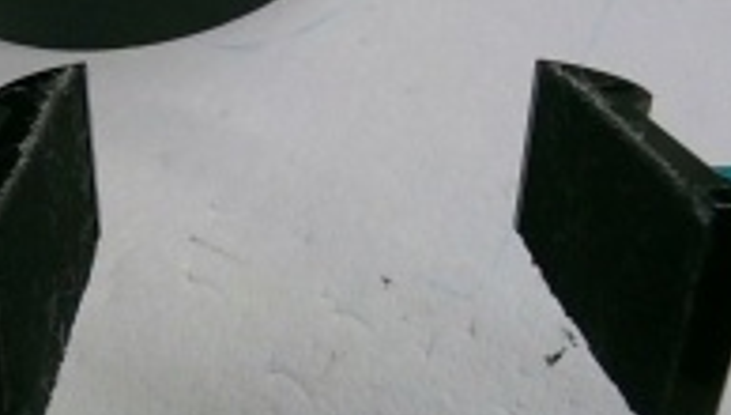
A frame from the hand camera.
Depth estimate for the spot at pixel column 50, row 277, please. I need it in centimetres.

8.7

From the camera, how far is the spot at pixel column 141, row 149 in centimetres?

20.7

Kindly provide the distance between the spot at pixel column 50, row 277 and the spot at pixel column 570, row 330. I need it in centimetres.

11.8

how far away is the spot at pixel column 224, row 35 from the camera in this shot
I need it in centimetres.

23.9

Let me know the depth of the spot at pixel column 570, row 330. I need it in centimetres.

17.6

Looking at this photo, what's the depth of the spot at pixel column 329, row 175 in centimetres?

20.2

